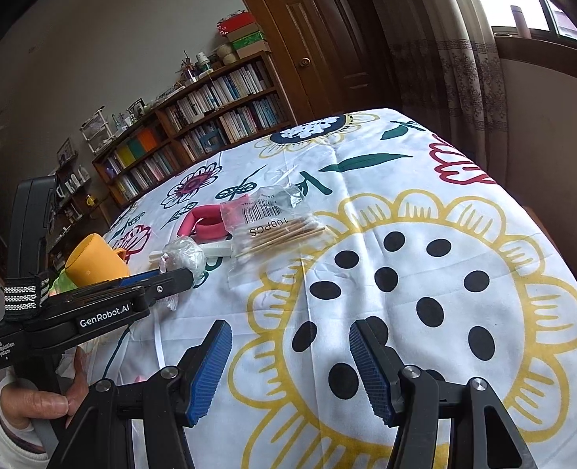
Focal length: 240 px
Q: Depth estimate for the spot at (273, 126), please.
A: 150.2 cm.
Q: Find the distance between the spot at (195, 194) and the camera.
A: 39.7 cm.
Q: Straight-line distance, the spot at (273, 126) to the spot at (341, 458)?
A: 165.0 cm.
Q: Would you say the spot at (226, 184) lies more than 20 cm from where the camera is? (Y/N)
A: Y.
